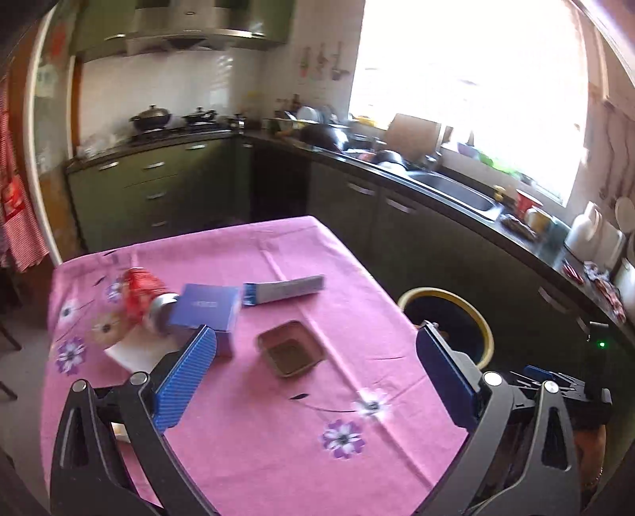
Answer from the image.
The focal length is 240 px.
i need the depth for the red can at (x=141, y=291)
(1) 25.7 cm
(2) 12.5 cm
(1)
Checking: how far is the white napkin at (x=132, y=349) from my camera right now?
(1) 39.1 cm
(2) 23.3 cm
(2)
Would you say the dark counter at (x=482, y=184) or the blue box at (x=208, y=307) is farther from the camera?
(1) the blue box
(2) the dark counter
(2)
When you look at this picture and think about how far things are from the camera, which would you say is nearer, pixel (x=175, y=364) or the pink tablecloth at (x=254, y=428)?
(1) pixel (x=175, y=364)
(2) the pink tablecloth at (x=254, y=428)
(1)
